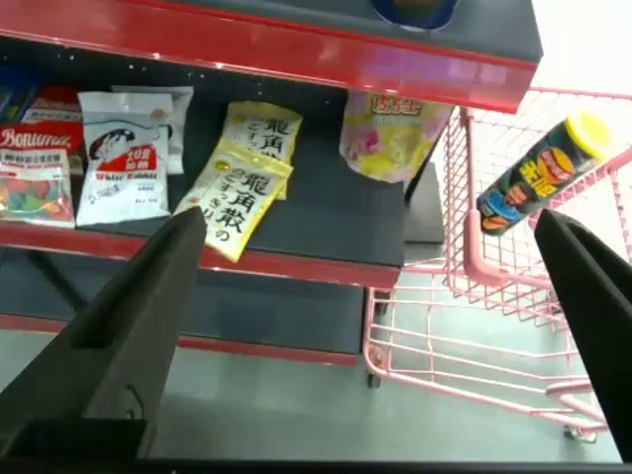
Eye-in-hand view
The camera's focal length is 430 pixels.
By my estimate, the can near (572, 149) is 47.2 centimeters from the camera.
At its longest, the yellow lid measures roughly 6.1 centimeters.
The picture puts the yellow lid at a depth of 46.3 centimeters.
